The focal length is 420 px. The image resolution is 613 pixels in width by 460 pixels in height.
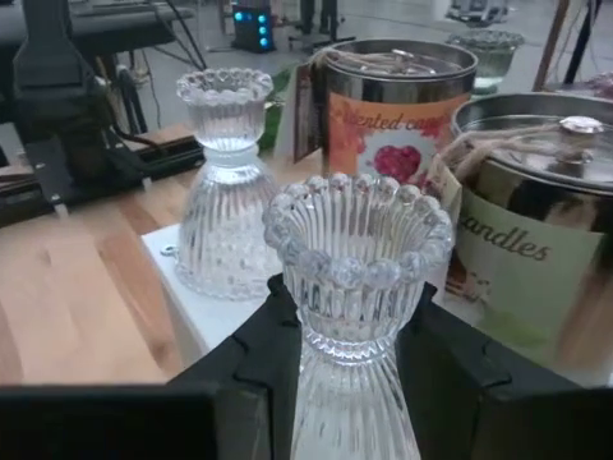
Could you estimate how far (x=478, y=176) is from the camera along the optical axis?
113 mm

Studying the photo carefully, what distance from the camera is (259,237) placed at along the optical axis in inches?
7.47

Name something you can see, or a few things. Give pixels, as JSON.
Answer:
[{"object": "clear ribbed glass holder", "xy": [224, 192]}]

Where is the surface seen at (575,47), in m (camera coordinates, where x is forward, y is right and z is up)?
(3.472, 2.294, 1.553)

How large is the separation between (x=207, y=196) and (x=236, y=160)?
0.072 feet

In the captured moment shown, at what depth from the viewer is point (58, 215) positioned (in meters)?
0.51

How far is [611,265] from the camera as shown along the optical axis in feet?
0.34

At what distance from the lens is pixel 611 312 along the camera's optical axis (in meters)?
0.11

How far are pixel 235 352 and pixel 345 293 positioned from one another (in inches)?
0.98

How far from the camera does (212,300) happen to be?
19.3cm

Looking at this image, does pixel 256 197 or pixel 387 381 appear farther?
pixel 256 197

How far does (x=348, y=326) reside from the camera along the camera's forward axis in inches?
3.45

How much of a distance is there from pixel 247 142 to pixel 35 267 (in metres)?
0.37

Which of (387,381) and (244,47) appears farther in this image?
(244,47)

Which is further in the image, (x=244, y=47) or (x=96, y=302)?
(x=244, y=47)

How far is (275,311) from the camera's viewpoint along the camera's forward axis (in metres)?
0.09

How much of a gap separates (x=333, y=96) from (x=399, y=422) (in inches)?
5.88

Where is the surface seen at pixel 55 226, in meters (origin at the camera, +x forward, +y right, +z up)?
(0.491, -0.299, 0.004)
